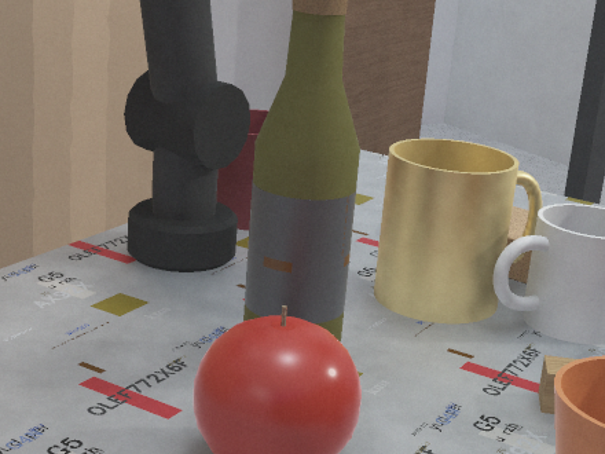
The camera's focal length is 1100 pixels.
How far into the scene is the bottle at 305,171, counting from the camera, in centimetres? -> The bottle at 305,171 has a depth from the camera of 60.1 cm.
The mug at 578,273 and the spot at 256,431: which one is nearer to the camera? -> Comparing the mug at 578,273 and the spot at 256,431, the smaller distance from the camera belongs to the spot at 256,431.
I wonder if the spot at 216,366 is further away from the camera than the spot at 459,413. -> no
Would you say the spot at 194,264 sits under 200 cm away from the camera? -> yes
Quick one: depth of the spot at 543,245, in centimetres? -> The range from the camera to the spot at 543,245 is 73.0 cm.
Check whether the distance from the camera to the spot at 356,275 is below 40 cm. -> no
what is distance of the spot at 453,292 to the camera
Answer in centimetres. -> The image puts the spot at 453,292 at a depth of 74.2 cm.
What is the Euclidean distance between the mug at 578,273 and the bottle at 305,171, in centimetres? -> Taking depth into account, the mug at 578,273 and the bottle at 305,171 are 22.5 cm apart.
